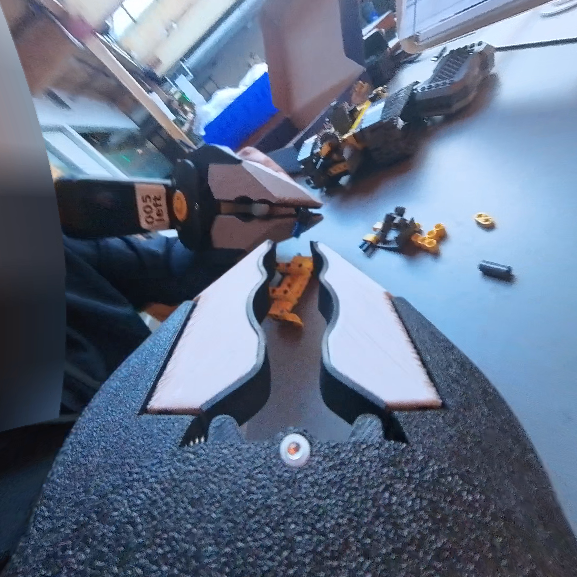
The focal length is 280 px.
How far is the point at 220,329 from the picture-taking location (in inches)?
3.34

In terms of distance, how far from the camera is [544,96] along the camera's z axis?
23.7cm

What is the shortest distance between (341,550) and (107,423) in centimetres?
5.1

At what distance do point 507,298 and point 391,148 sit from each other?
230 millimetres

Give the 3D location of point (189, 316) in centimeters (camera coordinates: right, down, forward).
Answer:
(-3.1, 0.8, 8.9)

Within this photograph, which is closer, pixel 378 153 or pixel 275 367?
pixel 275 367

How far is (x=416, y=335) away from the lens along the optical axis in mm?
82

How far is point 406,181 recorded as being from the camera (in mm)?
296

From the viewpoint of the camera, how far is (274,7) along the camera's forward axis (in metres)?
0.651

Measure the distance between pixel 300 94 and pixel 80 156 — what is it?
4952 millimetres

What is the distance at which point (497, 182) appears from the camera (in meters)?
0.213

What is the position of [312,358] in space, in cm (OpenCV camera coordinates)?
(1.9, 5.5, 22.6)

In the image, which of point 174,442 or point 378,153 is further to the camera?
point 378,153

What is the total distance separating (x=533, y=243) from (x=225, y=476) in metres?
0.208

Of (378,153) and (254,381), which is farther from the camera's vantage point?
(378,153)

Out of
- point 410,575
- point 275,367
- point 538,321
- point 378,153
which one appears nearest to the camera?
point 410,575

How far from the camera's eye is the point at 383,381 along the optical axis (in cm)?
7.0

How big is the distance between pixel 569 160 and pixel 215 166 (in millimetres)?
249

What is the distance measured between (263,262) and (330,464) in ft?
0.267

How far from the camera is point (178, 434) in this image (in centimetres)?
6.0

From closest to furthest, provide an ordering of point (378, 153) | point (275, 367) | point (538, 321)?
point (538, 321) < point (275, 367) < point (378, 153)

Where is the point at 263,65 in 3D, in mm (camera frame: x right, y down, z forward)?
(-113, -999, 1183)

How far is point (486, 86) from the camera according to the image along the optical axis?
1.021 ft
